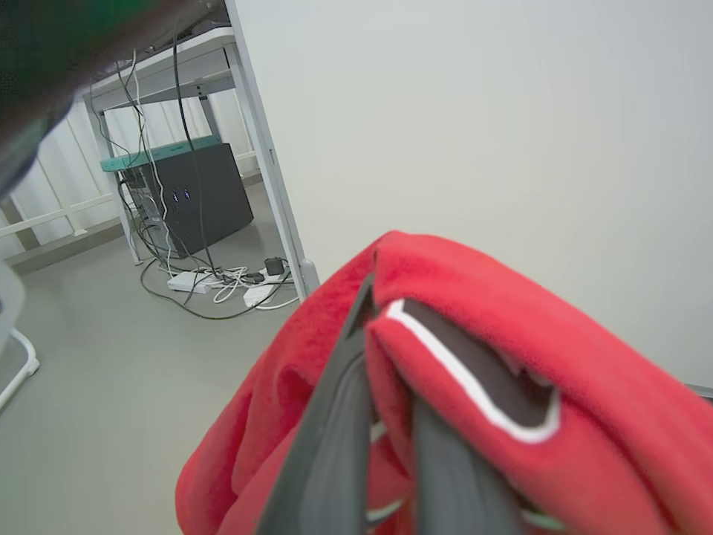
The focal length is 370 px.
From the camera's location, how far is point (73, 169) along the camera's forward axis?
2.361 metres

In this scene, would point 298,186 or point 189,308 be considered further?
point 189,308

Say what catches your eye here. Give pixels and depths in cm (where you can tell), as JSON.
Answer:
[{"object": "jersey", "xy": [591, 415]}, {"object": "black computer box", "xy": [198, 197], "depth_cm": 192.9}]

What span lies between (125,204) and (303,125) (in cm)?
141.8

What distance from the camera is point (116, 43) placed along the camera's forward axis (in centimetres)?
7.0

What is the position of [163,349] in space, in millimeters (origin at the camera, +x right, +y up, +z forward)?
(-587, -251, 1168)

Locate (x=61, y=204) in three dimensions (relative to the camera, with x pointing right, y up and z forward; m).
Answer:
(-1.881, 0.402, 2.454)

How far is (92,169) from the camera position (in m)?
2.417

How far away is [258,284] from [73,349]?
64.3cm

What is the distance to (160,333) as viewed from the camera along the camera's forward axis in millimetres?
1267

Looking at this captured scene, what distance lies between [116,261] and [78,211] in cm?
71.6

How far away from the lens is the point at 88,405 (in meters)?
1.009

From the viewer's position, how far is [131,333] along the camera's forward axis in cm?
130.7

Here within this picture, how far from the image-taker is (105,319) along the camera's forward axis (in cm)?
145.7

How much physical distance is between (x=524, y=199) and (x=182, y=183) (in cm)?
170.5

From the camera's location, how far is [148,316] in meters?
1.402

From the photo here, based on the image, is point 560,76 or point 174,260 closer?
point 560,76

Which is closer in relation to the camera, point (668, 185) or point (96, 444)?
point (668, 185)
